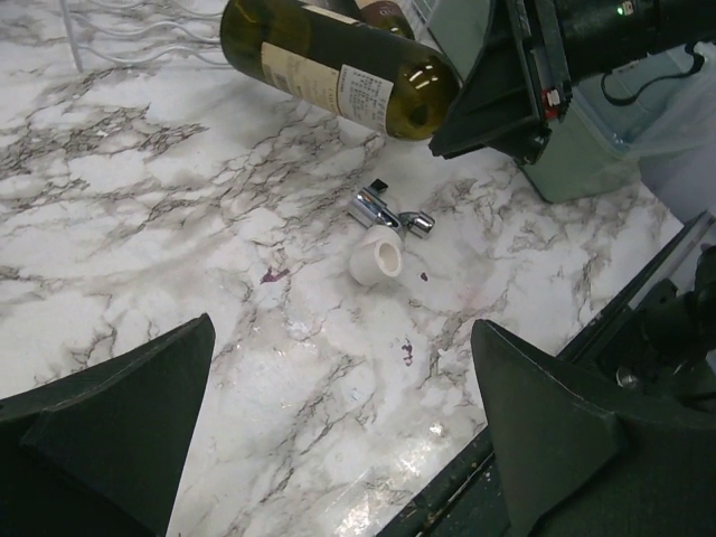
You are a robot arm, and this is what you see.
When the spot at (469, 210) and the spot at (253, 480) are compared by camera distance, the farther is the spot at (469, 210).
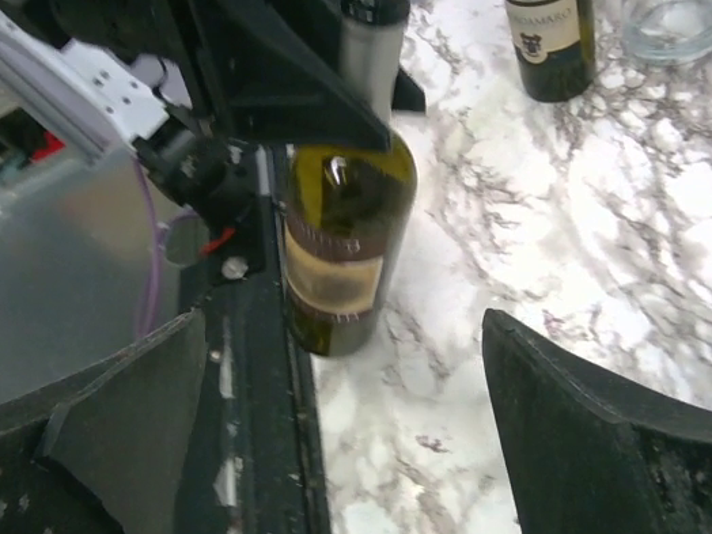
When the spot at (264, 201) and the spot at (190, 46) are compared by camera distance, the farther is the spot at (264, 201).
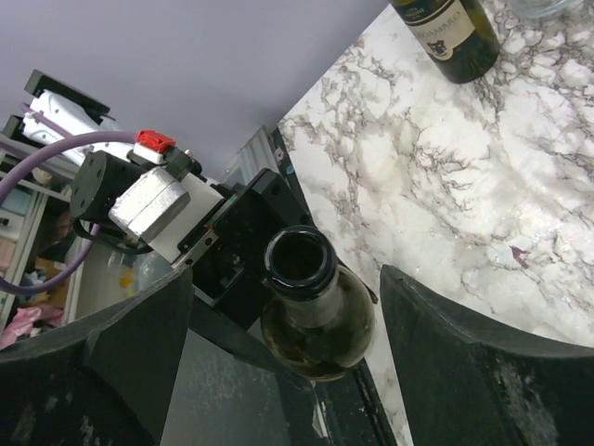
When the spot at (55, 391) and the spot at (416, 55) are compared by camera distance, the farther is the spot at (416, 55).
